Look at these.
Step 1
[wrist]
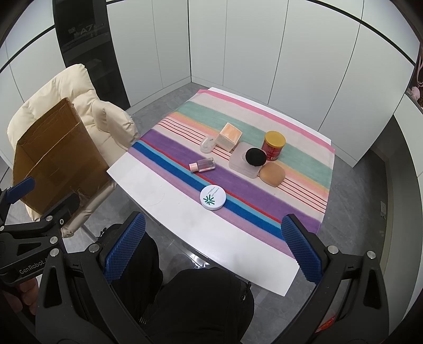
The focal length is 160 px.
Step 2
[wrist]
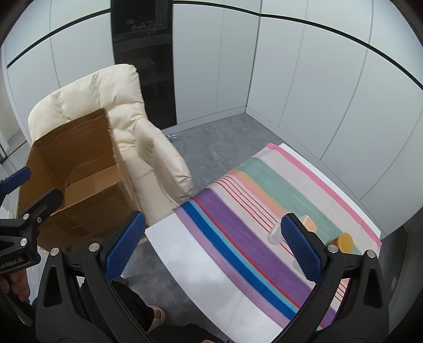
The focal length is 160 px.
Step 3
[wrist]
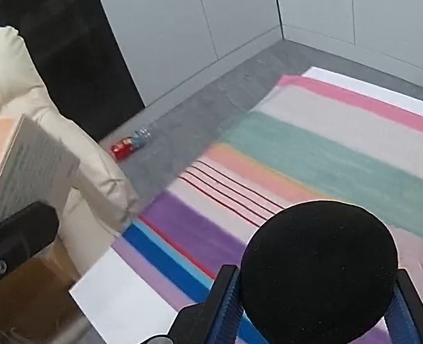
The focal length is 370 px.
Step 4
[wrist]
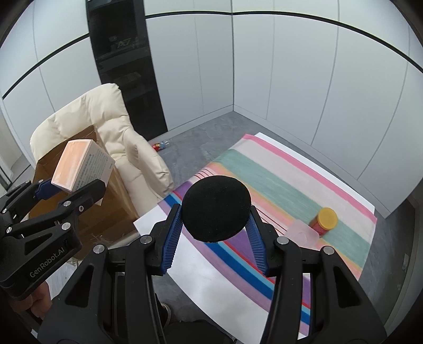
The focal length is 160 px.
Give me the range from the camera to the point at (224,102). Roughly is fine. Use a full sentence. Along the camera's viewing axis, the point at (224,102) is 60 inches out.
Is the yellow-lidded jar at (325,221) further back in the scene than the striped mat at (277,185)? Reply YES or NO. NO
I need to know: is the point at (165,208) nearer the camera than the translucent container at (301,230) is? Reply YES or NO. NO
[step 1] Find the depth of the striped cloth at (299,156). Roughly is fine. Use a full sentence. The striped cloth at (299,156) appears at a camera distance of 17 inches.
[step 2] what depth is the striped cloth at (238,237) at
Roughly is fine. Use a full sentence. Looking through the camera, the striped cloth at (238,237) is about 13 inches away.
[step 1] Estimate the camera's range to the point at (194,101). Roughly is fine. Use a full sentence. The point at (194,101) lies at roughly 23 inches from the camera.
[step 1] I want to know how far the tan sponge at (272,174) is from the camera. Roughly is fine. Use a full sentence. Measured from the camera, the tan sponge at (272,174) is 15 inches away.
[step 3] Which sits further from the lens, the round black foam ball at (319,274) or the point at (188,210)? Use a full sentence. Checking the point at (188,210) against the round black foam ball at (319,274), the farther from the camera turns out to be the point at (188,210).
